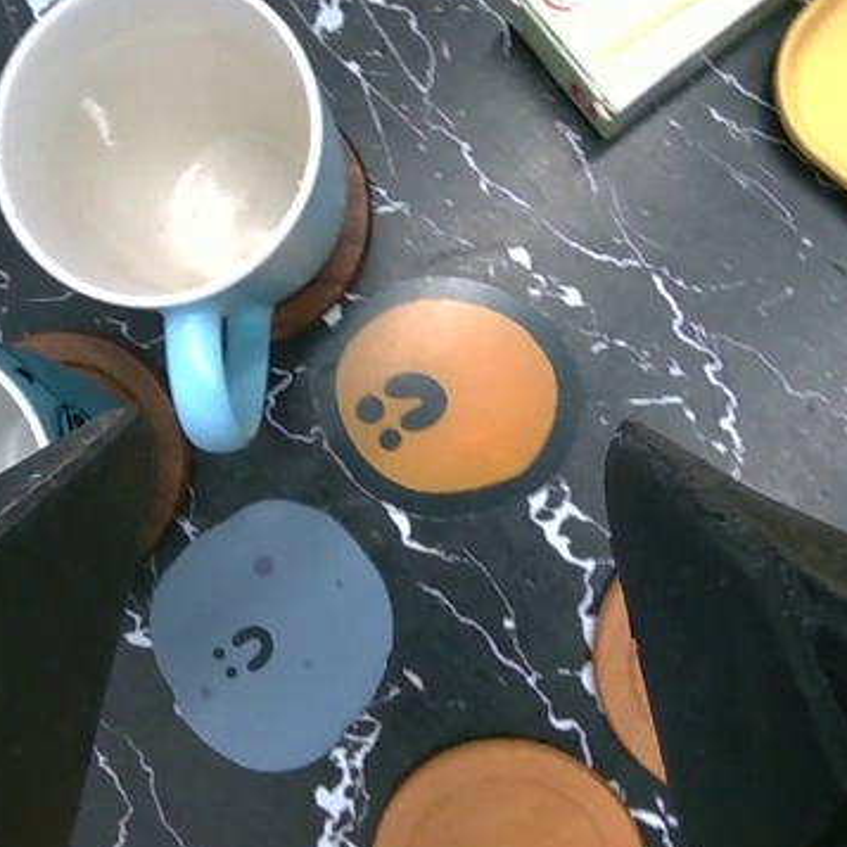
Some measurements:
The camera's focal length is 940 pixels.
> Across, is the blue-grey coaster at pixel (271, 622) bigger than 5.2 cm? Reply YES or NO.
YES.
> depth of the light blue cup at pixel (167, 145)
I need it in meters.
That's 0.297 m.
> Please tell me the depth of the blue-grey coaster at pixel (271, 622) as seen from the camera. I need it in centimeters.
It's about 31.6 cm away.
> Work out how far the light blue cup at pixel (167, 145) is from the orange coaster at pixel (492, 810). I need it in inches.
I get 9.4 in.
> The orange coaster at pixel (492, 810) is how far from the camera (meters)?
Around 0.301 m.
